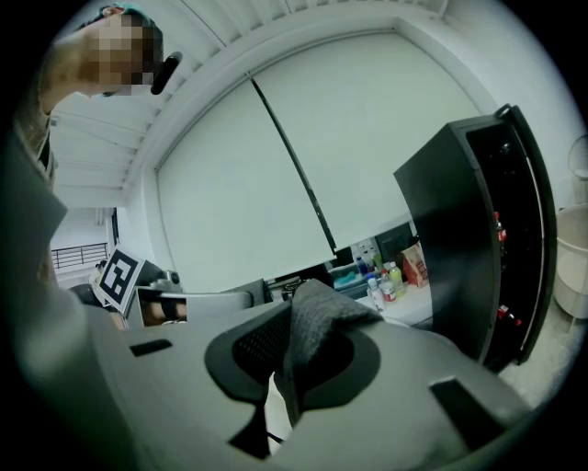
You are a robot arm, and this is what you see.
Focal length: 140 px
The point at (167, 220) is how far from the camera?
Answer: 1296 millimetres
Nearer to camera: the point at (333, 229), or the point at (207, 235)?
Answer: the point at (333, 229)
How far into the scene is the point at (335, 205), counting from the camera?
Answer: 779 millimetres
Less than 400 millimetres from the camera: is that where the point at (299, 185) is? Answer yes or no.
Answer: no
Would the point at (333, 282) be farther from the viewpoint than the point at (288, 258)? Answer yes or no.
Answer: yes
